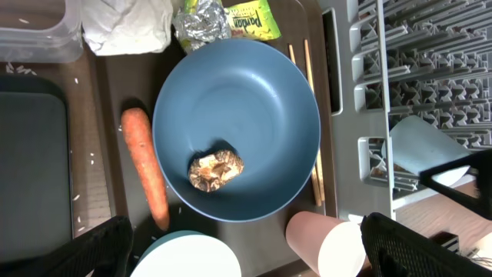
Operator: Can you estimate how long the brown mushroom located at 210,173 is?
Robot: ~2.4 inches
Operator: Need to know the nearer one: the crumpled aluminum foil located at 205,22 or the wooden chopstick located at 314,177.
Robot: the crumpled aluminum foil
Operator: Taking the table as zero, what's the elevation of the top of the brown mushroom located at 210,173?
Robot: ~1.1 inches
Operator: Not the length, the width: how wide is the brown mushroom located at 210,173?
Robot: ~1.5 inches
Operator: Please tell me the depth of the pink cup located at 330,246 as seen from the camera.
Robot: ~11.1 inches
